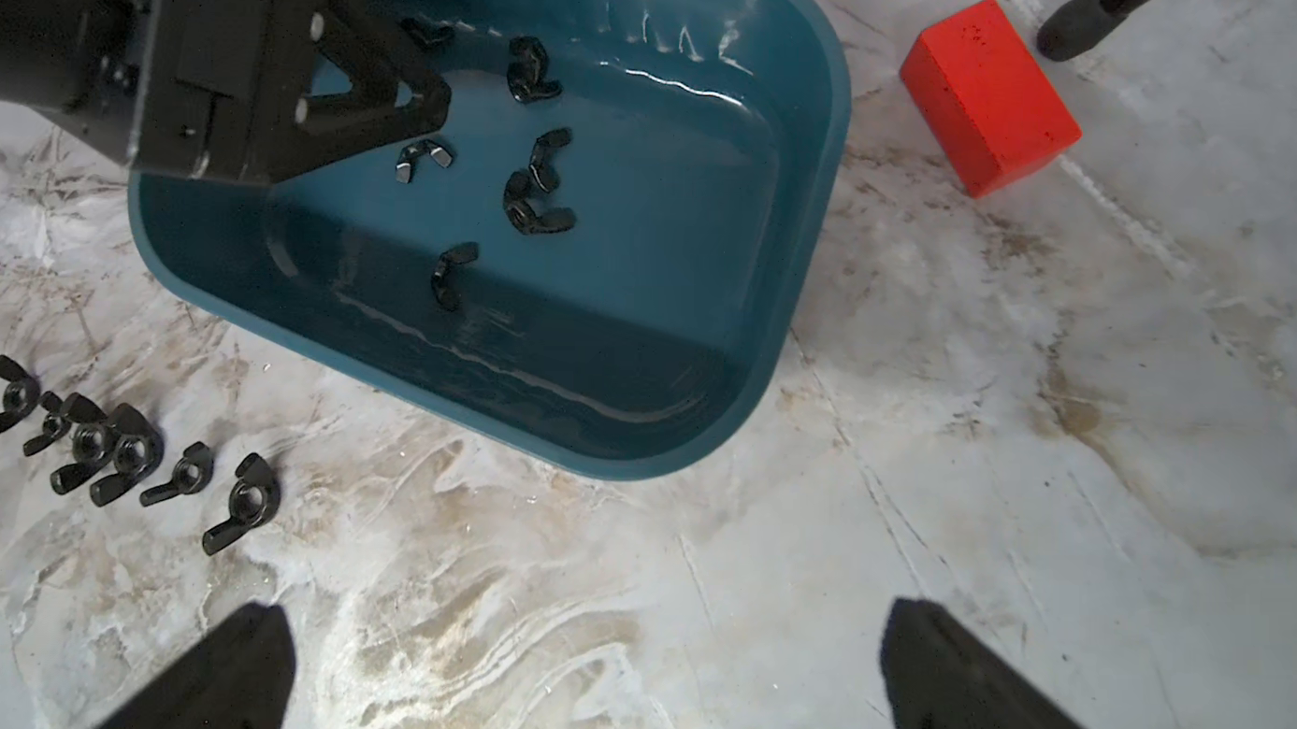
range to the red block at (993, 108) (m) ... 0.220
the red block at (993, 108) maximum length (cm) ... 5.9
